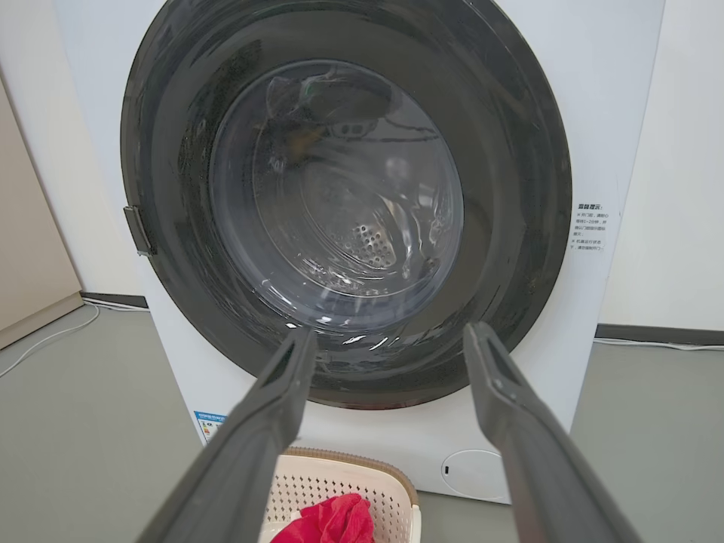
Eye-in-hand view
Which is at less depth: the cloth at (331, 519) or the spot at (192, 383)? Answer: The cloth at (331, 519)
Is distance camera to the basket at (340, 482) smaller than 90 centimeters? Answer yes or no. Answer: Yes
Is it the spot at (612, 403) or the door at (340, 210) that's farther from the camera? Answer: The spot at (612, 403)
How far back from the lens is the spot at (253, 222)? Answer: 48.1 centimeters
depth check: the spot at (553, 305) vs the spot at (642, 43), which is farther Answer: The spot at (553, 305)
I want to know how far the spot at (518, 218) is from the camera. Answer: 33.9 centimeters
